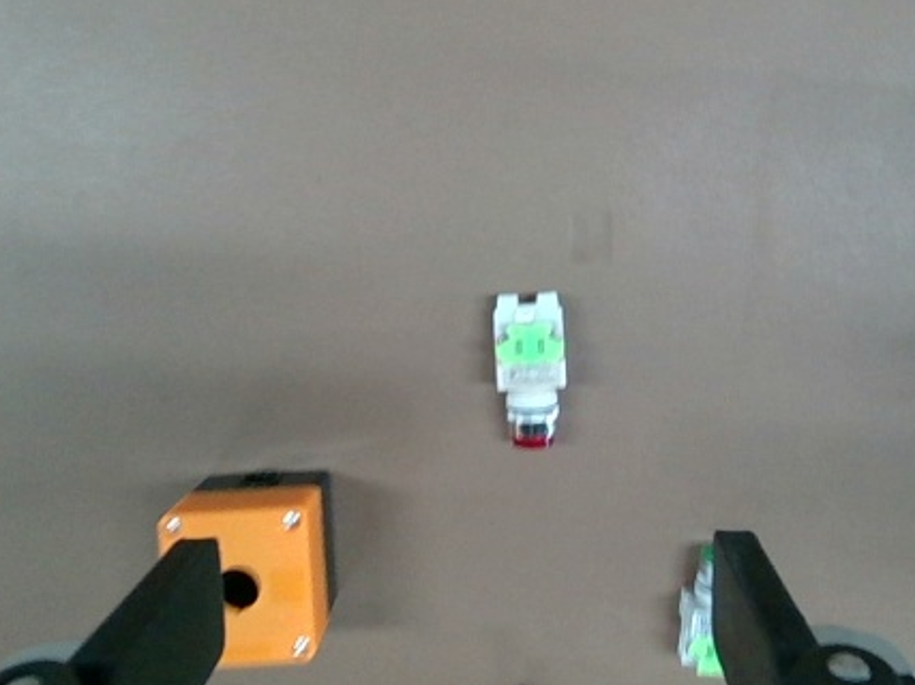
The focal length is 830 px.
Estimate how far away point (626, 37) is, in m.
0.462
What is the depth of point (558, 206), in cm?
46.4
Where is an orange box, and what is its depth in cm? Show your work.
Pixel: (268, 519)
Endpoints: (241, 475), (252, 665)
Span in the image = sqrt((252 - 241)^2 + (665 - 475)^2) = 190 px
Physical span ≈ 9.4 cm
Depth = focal length * physical span / span in the image = 830 * 9.4 / 190 = 41.1 cm
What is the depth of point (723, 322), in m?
0.471
